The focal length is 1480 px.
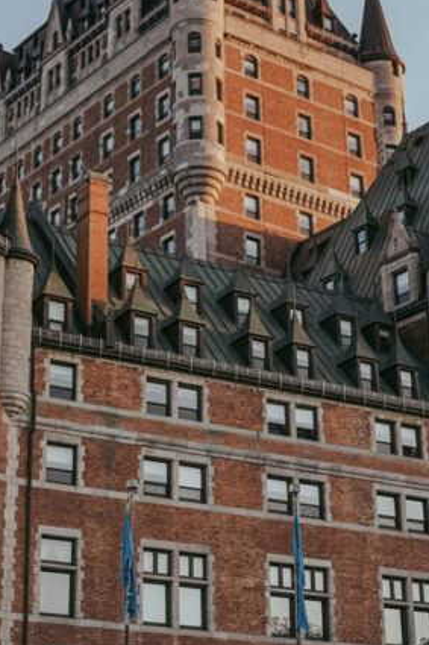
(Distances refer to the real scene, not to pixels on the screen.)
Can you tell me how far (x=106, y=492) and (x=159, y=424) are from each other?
3.68 metres

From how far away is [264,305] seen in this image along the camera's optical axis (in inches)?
2590

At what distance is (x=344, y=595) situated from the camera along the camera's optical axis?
56.8 meters

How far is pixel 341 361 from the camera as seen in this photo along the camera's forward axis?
208 ft

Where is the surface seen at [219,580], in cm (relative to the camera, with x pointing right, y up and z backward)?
(16, -918, -5409)

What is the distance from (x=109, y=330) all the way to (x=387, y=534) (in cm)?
1387

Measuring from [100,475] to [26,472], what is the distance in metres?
3.01

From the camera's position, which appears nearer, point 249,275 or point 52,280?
point 52,280

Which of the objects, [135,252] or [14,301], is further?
[135,252]

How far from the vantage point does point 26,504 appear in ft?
166

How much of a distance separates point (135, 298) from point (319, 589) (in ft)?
42.1

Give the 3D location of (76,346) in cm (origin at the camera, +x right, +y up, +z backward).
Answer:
(-496, -86, -5349)

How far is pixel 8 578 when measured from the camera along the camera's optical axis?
161 ft

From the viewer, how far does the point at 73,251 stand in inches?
2392

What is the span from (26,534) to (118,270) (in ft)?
43.7

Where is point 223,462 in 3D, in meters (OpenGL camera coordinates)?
(0.33, -5.17, -55.95)

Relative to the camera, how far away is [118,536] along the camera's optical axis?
52.2m

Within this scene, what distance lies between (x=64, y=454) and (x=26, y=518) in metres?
2.92

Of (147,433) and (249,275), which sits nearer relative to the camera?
(147,433)

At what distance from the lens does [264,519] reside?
56.1 metres

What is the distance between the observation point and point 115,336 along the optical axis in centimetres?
5548
